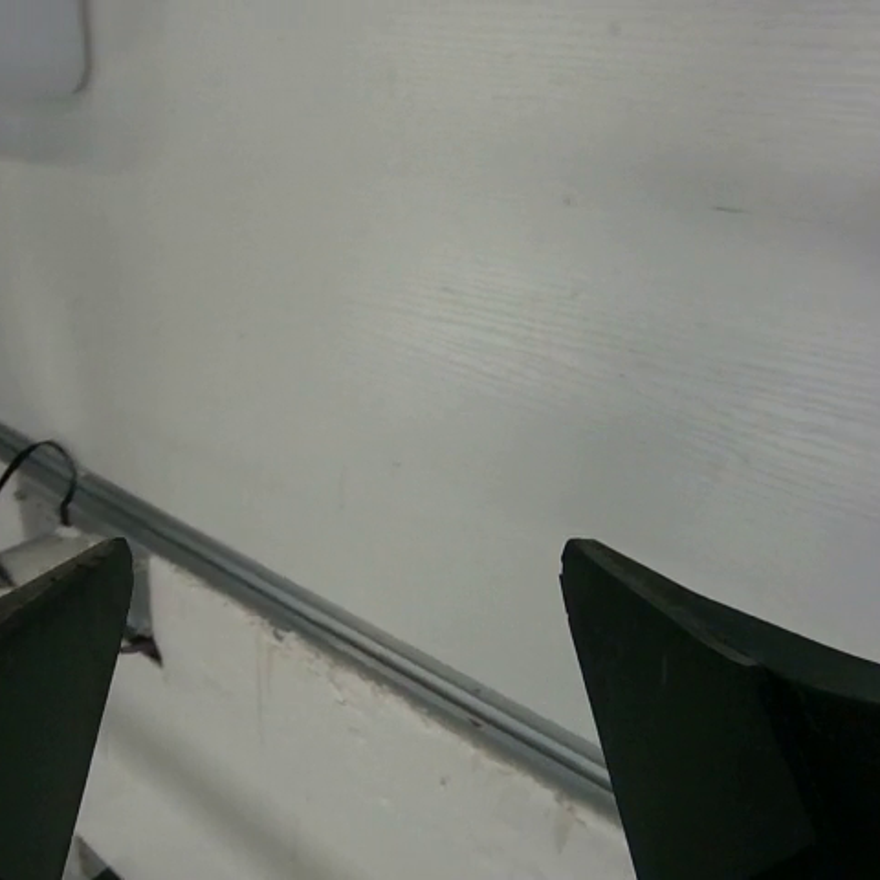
distance camera the metal strip
(1) 432 mm
(2) 893 mm
(3) 3827 mm
(4) 1849 mm
1

Does the metal strip sit on the left-hand side of the gripper in this picture?
(1) No
(2) Yes
1

